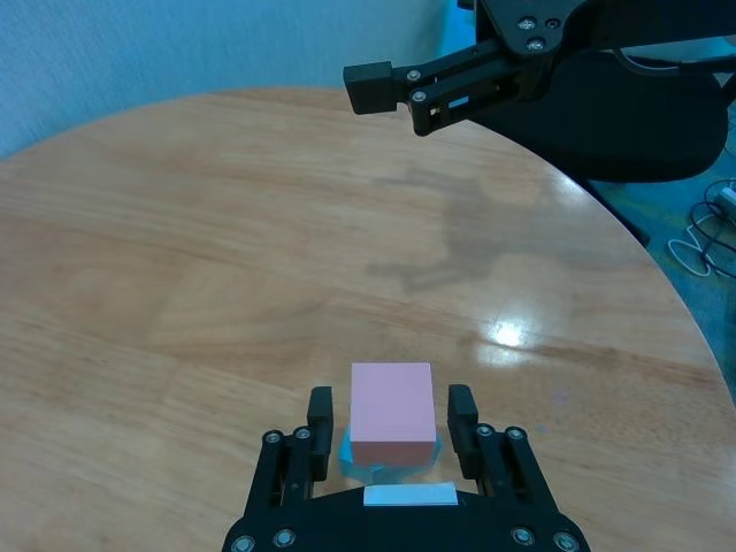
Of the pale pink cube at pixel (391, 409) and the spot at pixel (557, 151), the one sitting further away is the spot at pixel (557, 151).
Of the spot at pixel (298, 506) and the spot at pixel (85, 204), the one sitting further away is the spot at pixel (85, 204).
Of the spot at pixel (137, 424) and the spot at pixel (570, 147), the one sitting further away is the spot at pixel (570, 147).
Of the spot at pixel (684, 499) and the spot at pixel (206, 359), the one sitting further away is the spot at pixel (206, 359).
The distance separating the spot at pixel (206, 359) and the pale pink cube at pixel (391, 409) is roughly 16 cm.
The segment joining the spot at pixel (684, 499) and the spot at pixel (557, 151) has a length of 84 cm.
